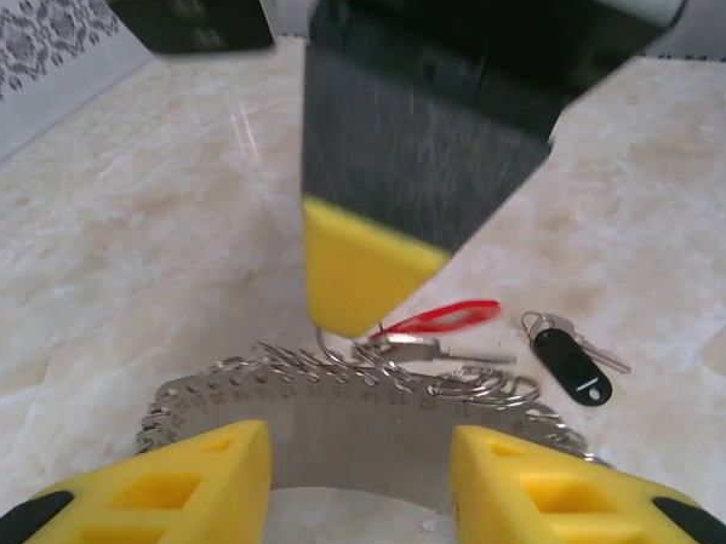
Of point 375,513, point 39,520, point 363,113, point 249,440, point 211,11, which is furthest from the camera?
point 375,513

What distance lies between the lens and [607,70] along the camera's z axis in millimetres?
99

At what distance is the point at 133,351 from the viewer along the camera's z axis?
297mm

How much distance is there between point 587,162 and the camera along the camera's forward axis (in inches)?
14.73

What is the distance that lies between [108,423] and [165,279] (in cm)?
10.9

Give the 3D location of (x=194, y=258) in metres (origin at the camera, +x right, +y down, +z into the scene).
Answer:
(-0.124, -0.010, 0.350)

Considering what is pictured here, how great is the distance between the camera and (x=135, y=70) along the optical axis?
1.984 ft

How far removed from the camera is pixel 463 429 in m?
0.087

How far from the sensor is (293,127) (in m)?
0.460

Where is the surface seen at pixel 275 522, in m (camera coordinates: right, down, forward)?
(-0.041, 0.117, 0.220)

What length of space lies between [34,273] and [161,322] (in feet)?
0.434

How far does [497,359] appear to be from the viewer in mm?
265

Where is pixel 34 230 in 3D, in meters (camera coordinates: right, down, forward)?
(-0.277, -0.035, 0.394)

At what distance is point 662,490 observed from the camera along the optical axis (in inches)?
2.65

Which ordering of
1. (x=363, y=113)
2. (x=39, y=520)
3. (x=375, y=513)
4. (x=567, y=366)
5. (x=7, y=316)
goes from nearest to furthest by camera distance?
1. (x=39, y=520)
2. (x=363, y=113)
3. (x=375, y=513)
4. (x=567, y=366)
5. (x=7, y=316)

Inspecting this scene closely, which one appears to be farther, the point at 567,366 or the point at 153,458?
the point at 567,366

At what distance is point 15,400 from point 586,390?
32.6 centimetres

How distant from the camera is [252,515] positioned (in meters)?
0.082

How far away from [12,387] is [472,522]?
1.035 feet

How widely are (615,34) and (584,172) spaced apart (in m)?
0.306

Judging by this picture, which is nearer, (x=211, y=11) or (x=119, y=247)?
(x=211, y=11)

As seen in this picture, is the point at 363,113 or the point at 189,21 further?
the point at 189,21

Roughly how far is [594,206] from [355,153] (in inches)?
11.39
